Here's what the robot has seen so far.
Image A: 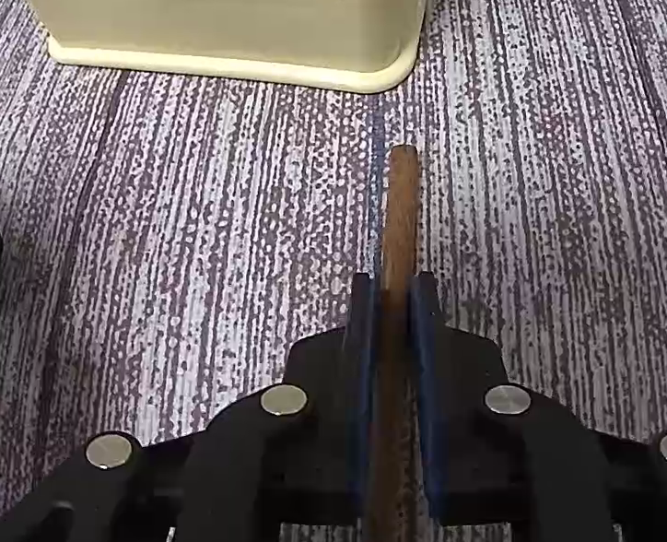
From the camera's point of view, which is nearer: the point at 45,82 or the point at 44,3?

the point at 44,3

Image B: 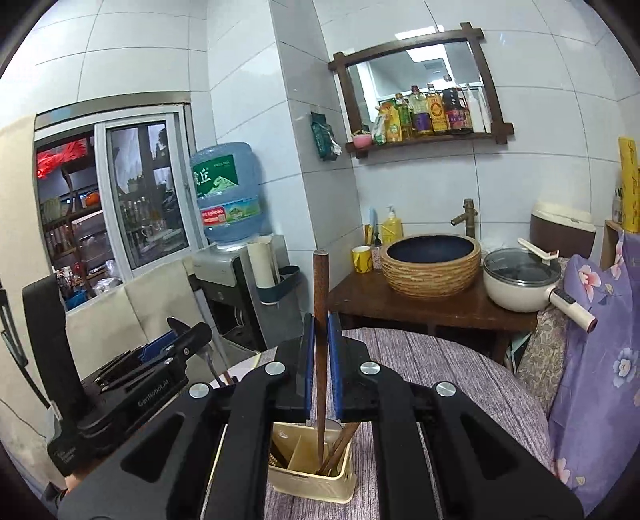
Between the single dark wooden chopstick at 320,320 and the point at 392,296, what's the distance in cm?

~78.0 cm

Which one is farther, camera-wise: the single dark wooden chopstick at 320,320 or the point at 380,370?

the single dark wooden chopstick at 320,320

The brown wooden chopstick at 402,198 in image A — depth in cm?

~13.7 cm

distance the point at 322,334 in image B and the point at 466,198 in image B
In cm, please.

~103.8 cm

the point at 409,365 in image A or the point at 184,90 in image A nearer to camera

the point at 409,365 in image A

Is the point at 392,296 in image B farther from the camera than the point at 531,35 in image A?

yes

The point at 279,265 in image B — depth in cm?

~99.9 cm

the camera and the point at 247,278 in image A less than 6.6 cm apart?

no

